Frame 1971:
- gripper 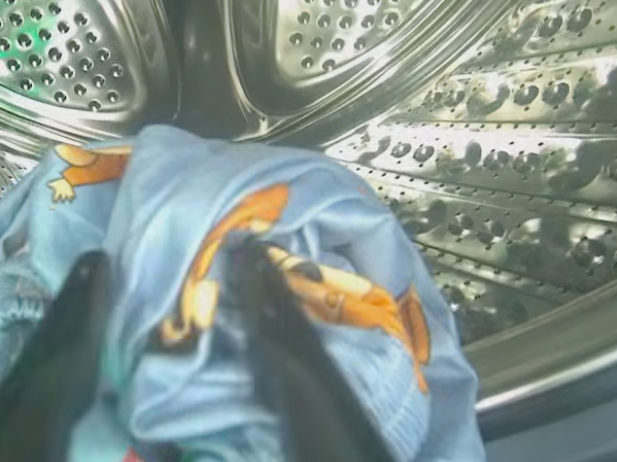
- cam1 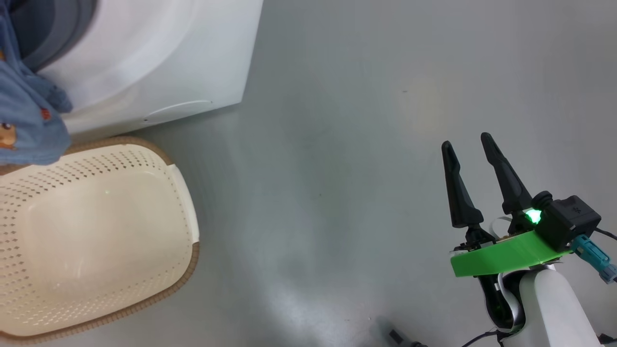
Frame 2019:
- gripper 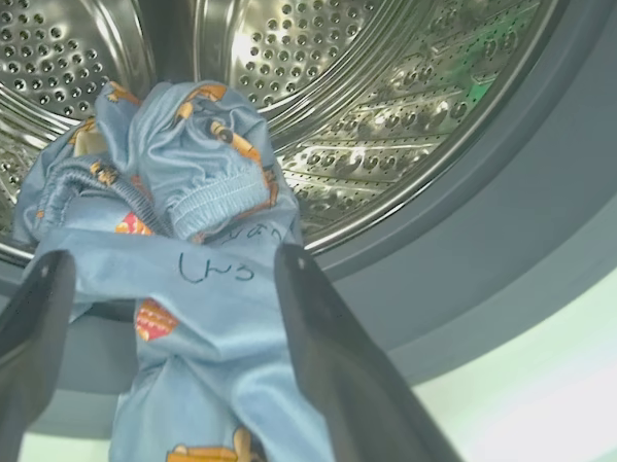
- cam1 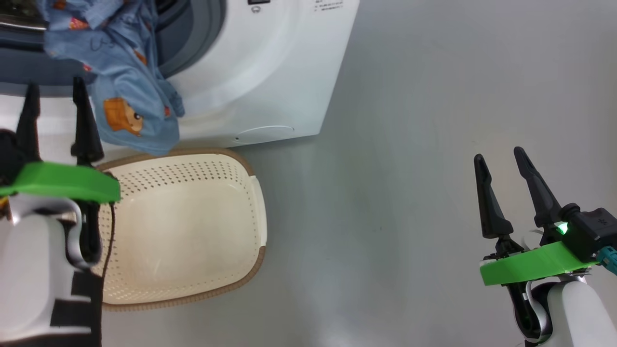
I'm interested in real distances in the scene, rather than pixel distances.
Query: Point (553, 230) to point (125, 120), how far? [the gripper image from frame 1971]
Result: 29 cm
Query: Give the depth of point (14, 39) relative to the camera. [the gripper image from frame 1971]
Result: 32 cm
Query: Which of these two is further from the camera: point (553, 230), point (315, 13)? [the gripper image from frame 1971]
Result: point (315, 13)
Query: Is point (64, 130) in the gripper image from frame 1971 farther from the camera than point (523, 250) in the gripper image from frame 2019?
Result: yes
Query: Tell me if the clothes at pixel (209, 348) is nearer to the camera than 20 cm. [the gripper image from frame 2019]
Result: yes
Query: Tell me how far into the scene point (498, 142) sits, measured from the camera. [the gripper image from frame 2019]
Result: 24 cm
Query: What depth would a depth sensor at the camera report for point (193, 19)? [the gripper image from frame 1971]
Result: 32 cm
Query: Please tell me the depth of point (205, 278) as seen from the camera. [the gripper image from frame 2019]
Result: 18 cm
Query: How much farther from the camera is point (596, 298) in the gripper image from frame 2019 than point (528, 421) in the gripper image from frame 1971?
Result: 5 cm
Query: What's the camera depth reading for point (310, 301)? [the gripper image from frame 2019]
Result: 9 cm
